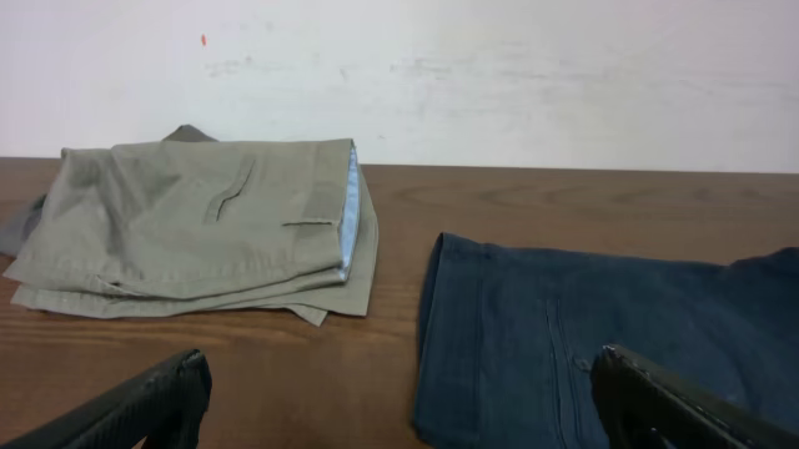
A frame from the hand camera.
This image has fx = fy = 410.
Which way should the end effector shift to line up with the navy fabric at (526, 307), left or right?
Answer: right
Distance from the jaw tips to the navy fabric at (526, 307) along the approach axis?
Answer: 20.8 cm
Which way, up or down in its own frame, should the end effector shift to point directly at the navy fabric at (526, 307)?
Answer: down
